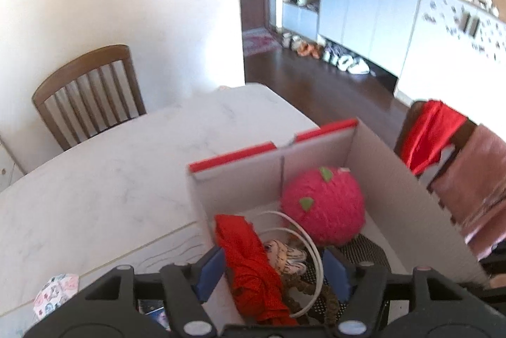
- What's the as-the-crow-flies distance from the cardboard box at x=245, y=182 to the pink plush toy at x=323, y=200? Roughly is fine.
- 9 cm
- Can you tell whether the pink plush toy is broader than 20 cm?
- No
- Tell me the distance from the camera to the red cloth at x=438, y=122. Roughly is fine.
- 45 cm
